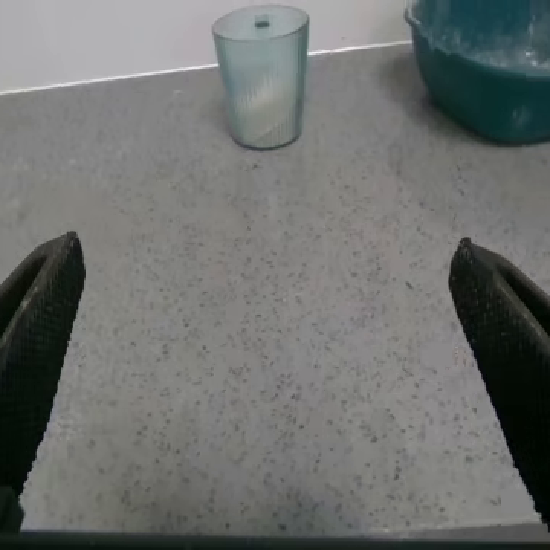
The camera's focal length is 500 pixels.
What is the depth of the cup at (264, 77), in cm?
44.5
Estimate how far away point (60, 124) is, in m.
0.569
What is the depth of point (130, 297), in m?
0.362
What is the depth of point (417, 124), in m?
0.481
